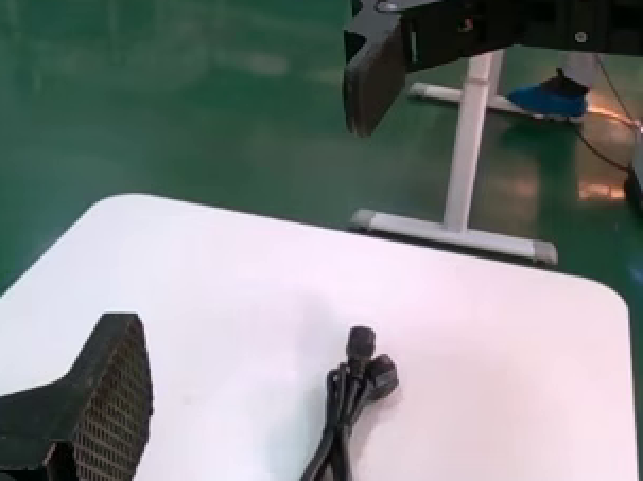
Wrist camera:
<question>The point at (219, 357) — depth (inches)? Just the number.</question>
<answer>32.2</answer>
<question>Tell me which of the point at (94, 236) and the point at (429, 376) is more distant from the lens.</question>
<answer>point at (94, 236)</answer>
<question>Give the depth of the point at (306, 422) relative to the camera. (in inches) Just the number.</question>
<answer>29.5</answer>
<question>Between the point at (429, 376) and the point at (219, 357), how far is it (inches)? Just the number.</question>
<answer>7.3</answer>
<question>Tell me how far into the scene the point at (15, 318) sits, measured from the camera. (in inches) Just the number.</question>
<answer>33.5</answer>
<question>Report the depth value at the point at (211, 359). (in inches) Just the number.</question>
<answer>32.1</answer>
